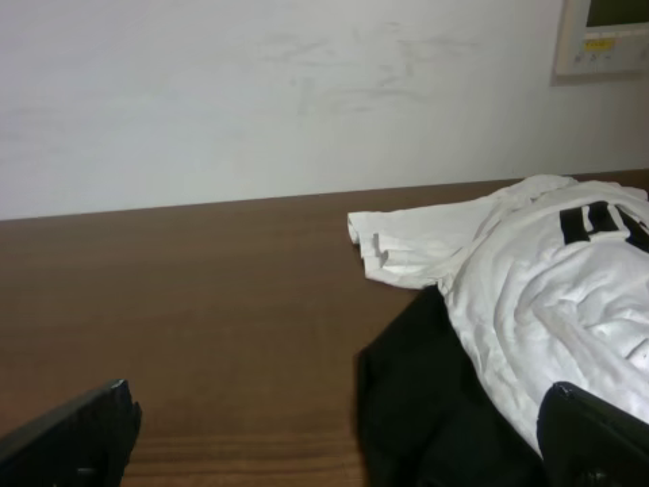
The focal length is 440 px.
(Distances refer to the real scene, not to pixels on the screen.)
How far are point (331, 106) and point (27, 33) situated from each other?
0.364 metres

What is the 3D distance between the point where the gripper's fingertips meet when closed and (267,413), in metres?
0.226

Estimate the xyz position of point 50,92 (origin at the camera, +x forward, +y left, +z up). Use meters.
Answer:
(0.546, 0.337, 0.186)

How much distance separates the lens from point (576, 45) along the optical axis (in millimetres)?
534

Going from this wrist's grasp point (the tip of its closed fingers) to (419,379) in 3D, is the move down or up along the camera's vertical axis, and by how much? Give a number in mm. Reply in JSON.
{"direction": "down", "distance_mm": 57}

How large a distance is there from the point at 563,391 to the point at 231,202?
57.1 cm

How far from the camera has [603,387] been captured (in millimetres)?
255

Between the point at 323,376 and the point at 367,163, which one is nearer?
the point at 323,376

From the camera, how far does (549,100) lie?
57.5 cm

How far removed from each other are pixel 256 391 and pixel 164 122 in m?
0.397

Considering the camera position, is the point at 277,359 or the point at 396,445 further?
the point at 277,359

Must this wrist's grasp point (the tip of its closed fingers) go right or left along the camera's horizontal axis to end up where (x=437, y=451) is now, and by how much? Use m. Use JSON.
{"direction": "right", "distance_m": 0.062}

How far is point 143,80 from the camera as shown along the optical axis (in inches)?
21.40

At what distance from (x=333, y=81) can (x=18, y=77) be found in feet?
1.253

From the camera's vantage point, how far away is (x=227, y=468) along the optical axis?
0.268 meters

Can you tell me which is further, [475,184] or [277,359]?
[475,184]

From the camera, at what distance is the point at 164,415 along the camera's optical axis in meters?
0.306

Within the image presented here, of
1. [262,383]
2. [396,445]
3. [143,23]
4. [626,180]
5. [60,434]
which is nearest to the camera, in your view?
[60,434]

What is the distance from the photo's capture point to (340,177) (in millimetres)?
617

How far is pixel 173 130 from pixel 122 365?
33.3 cm

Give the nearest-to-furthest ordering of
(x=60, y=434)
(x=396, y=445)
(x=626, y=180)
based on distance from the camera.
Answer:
1. (x=60, y=434)
2. (x=396, y=445)
3. (x=626, y=180)

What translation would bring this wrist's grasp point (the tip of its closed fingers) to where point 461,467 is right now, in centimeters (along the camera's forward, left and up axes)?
(14.1, -7.2, -8.8)

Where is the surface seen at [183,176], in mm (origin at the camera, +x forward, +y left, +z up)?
(607, 193, 92)

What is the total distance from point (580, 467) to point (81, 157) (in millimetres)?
648

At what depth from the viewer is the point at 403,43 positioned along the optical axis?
21.01 inches

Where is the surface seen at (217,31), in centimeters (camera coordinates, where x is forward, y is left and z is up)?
(51.9, 12.6, 25.0)

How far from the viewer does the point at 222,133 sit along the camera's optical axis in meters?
0.580
